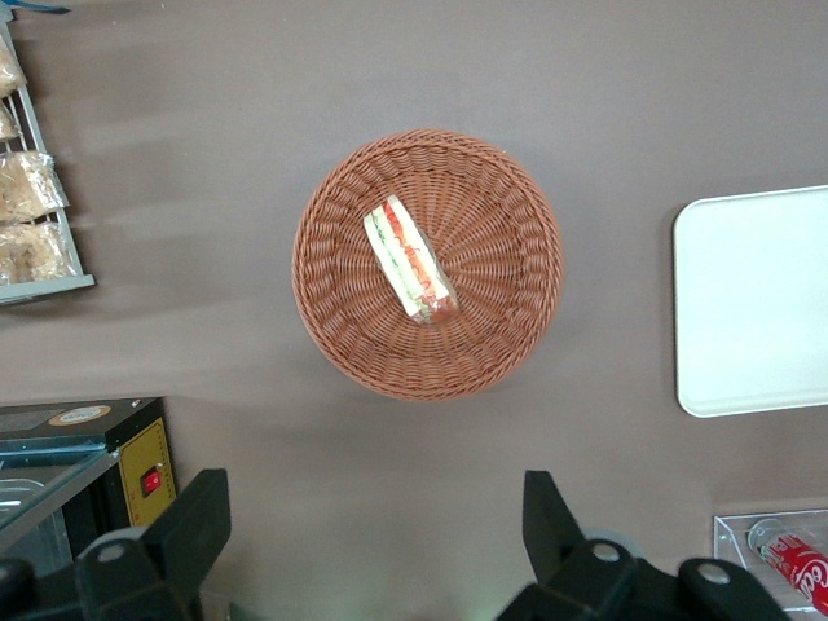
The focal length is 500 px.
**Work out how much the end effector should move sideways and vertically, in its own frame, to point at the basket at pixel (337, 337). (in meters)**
0.078 left and 0.039 down

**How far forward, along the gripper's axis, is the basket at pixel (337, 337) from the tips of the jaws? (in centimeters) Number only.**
41.1

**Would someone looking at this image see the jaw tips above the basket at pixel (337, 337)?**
no

